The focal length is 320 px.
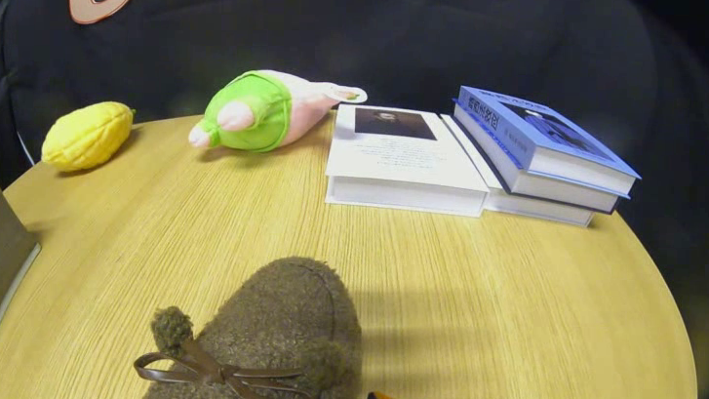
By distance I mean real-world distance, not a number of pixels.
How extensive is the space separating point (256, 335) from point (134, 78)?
848 mm

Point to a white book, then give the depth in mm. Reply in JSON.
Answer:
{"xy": [402, 161], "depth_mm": 342}

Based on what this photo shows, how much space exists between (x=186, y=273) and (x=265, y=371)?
171 millimetres

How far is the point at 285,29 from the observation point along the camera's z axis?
582mm

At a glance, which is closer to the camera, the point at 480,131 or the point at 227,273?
the point at 227,273

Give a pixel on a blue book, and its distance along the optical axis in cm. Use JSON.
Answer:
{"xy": [538, 139], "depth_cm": 27.8}

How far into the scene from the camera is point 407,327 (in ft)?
0.663

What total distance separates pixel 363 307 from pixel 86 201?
1.335 ft

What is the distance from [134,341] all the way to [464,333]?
9.63 inches

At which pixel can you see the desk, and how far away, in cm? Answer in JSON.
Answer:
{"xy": [533, 335], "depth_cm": 19.9}

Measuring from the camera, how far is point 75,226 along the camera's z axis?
28.6cm

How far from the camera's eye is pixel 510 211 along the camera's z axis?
330mm

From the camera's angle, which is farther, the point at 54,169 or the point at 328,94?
the point at 54,169

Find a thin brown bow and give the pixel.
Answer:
(216, 372)

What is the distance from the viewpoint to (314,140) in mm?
452

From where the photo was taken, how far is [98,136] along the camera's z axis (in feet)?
1.278

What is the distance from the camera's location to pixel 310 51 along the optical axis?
613 mm

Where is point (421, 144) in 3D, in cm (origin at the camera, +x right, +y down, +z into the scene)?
(8.3, -8.0, 38.8)

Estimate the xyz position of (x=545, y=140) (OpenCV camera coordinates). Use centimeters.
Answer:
(19.5, -8.0, 28.2)

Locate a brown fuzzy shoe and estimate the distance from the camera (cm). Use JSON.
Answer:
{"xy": [260, 364], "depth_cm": 10.8}

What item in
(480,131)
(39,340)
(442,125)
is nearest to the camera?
(39,340)

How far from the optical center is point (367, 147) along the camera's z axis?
0.366 m

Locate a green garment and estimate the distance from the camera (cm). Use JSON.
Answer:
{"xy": [256, 110], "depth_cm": 33.6}
